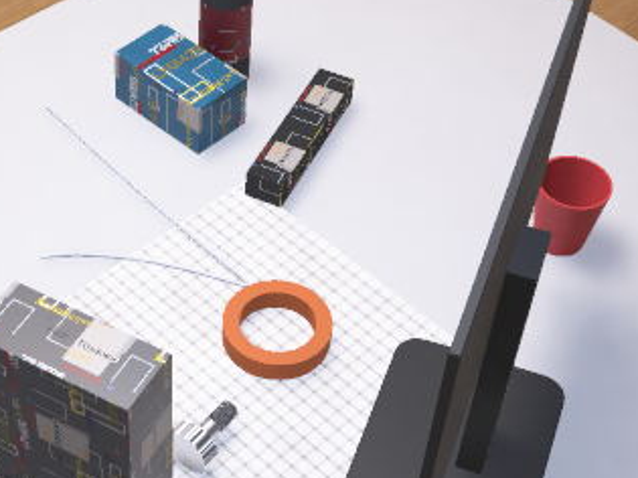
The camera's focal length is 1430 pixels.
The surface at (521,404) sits 1.38 m from the camera.
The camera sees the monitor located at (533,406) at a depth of 1.38 m.
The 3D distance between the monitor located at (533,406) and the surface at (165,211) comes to 0.44 m.
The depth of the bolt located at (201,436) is 1.28 m.
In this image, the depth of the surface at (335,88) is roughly 1.63 m.
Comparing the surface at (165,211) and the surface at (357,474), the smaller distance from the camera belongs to the surface at (357,474).
